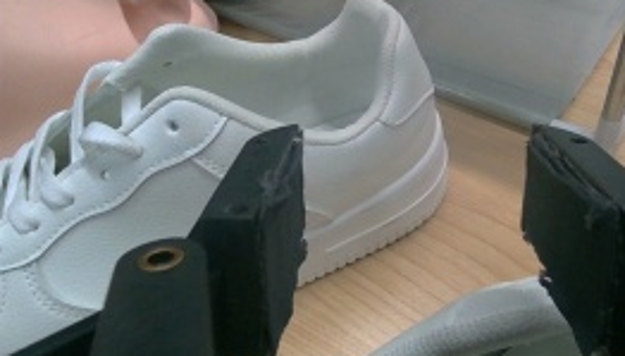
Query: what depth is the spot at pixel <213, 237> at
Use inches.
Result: The distance between the lens and the spot at pixel <213, 237> is 3.0 in.
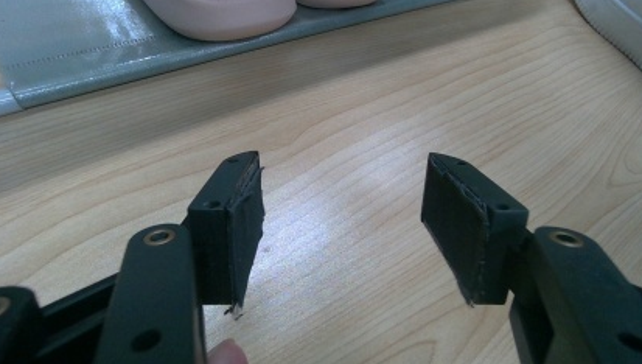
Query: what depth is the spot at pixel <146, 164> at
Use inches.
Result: The distance between the lens and the spot at pixel <146, 164> is 6.5 in.
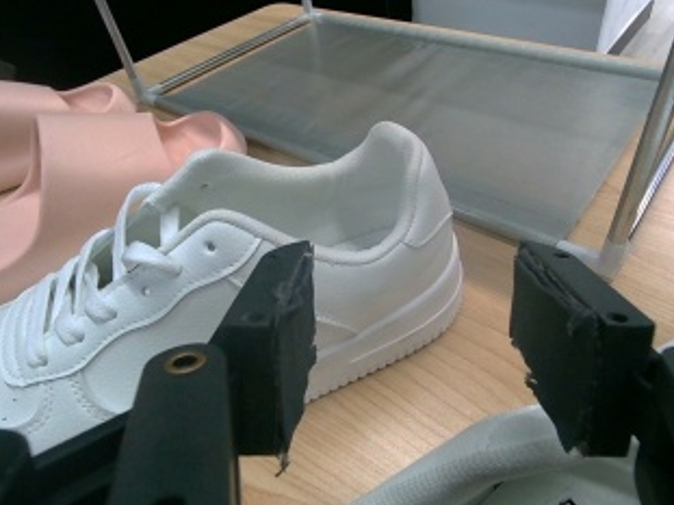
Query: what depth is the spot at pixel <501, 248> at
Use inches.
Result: The distance between the lens and the spot at pixel <501, 248> is 11.2 in.
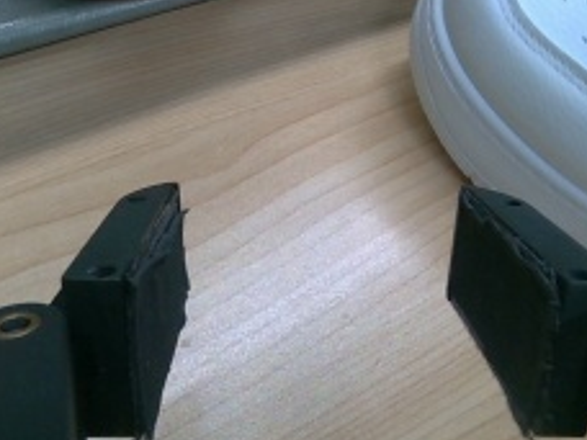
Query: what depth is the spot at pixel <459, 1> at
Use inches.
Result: The distance between the lens and the spot at pixel <459, 1> is 7.7 in.
